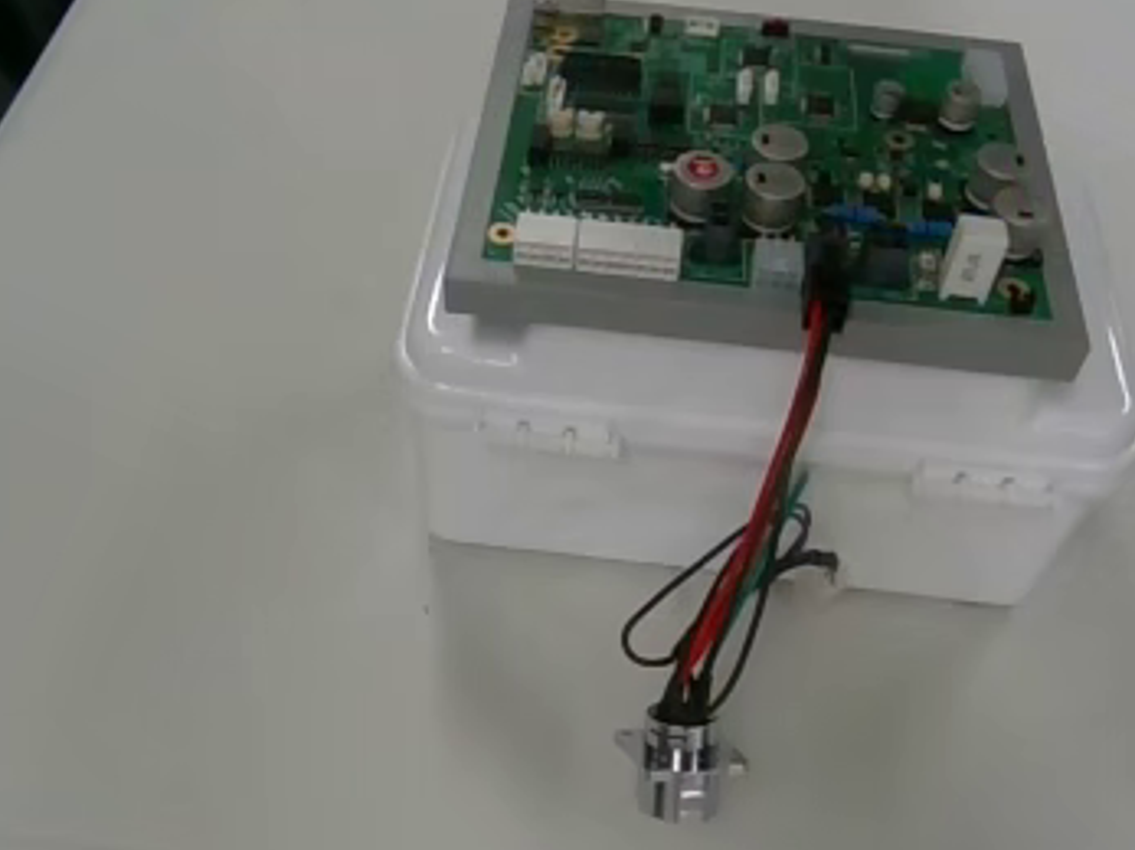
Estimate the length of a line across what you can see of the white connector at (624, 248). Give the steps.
Real span ≈ 3.1 cm
Endpoints: (577, 243), (681, 254)
Span in the image = √((681 − 577)² + (254 − 243)²) = 105 px
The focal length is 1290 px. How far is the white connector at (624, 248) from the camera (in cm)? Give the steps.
Depth = focal length × real span ÷ span in the image = 1290 × 3.1 ÷ 105 = 38.1 cm
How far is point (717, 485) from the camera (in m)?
0.440
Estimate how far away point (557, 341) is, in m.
0.415
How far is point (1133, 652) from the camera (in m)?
0.481
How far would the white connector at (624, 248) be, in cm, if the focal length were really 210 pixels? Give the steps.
Depth = focal length × real span ÷ span in the image = 210 × 3.1 ÷ 105 = 6.2 cm
